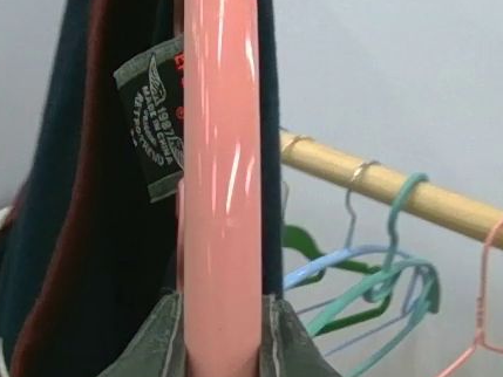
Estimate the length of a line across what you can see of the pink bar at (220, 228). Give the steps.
Actual size ≈ 1.3 cm
Opposite edges: (182, 228), (260, 228)
Apparent size = 260 − 182 = 78 px
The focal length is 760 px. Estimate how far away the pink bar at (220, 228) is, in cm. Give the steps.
Distance = focal length × actual size / apparent size = 760 × 1.3 / 78 = 12.7 cm
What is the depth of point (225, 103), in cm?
12.3
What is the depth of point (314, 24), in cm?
94.1
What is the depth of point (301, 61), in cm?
96.0
